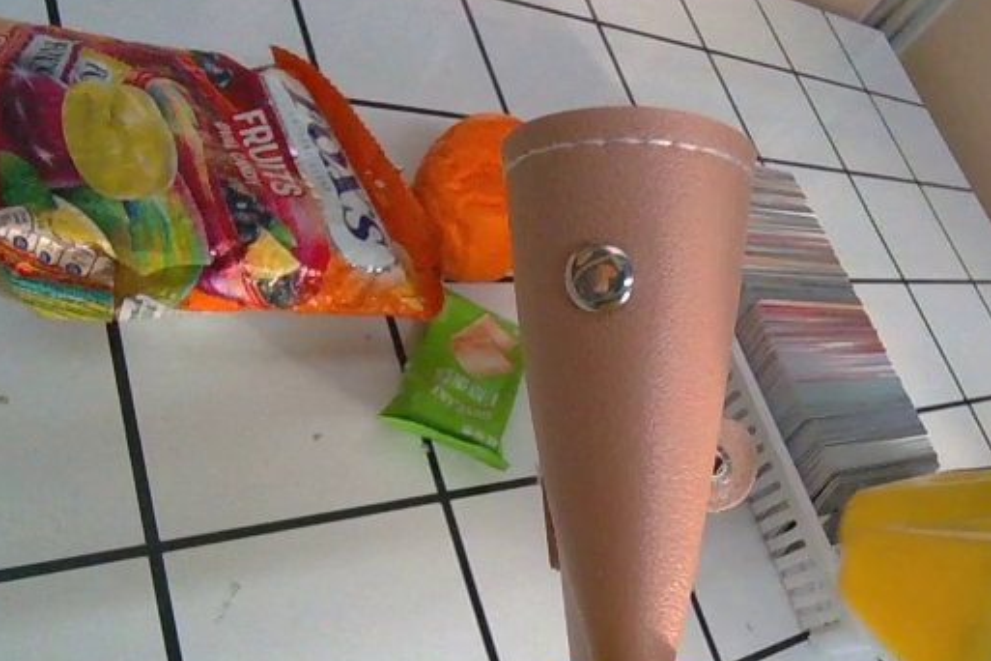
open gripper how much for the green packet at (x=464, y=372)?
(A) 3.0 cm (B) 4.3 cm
(B)
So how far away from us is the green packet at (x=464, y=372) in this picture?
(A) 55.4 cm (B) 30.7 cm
(B)
